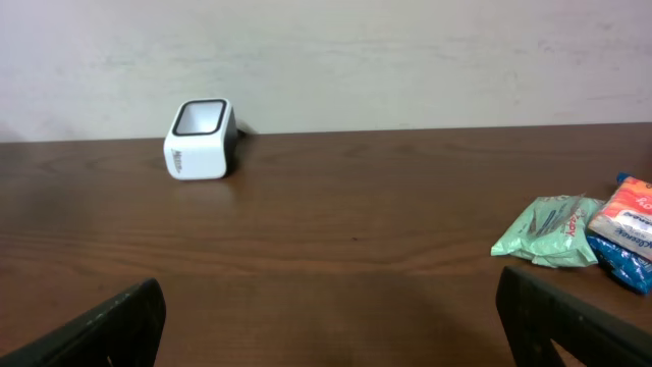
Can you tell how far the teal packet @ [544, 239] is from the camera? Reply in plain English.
Around 12.1 inches.
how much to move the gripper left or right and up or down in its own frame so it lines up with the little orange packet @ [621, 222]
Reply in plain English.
Shift 10.2 inches right and 3.1 inches down.
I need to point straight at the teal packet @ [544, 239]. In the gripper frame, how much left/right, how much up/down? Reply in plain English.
It's 8.2 inches right and 4.2 inches down in the gripper's frame.
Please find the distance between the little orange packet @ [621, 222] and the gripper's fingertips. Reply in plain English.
It's 12.7 inches.
